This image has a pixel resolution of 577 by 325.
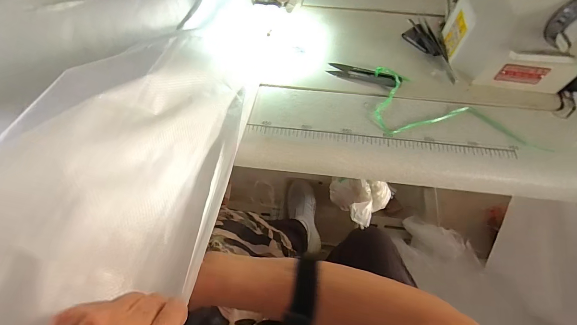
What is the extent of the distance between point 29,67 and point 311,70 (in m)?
0.358

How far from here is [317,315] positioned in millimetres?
250

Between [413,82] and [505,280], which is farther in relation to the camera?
[505,280]

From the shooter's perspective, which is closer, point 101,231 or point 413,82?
point 101,231

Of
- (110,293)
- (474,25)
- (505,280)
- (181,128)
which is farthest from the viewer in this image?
(505,280)

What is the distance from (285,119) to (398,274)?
1.063 ft

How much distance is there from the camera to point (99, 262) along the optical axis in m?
0.233

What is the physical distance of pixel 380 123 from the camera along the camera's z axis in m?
0.366

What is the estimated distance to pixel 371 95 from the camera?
39.2cm

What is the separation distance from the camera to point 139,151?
277mm

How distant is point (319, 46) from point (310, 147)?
0.168 meters

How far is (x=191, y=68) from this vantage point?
0.341 m

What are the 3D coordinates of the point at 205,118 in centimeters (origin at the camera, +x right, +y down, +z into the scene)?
(-9.3, -5.0, 33.3)

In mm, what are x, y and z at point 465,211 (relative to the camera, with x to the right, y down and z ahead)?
(607, 167, 1017)

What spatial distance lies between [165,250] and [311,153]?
0.190m

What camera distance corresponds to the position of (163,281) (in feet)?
0.862

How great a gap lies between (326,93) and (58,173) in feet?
0.980

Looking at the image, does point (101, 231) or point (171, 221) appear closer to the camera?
point (101, 231)

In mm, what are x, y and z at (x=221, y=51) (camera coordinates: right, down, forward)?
(-87, -144, 385)

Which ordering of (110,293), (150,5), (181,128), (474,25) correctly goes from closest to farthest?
(110,293) < (181,128) < (474,25) < (150,5)

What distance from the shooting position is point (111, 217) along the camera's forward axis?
246 mm

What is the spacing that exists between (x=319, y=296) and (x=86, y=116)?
256 millimetres

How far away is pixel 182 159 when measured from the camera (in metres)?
0.304
